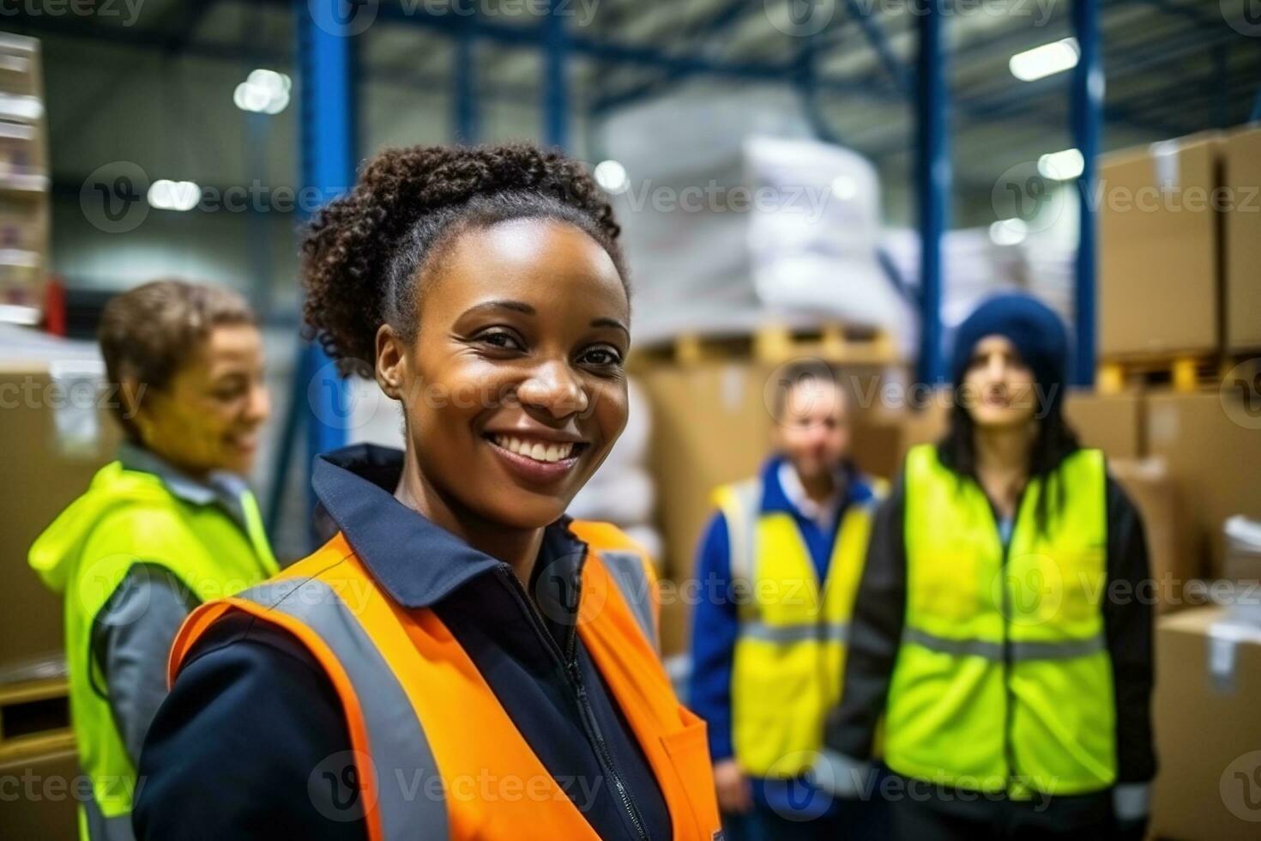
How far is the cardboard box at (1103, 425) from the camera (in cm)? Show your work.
Edges: (1066, 415), (1141, 415)
Real size ≈ 22.9 cm
Size in the image = 1141 − 1066 = 75 px
Focal length ≈ 840 px
Depth = focal length × real size ÷ size in the image = 840 × 22.9 ÷ 75 = 256.5 cm
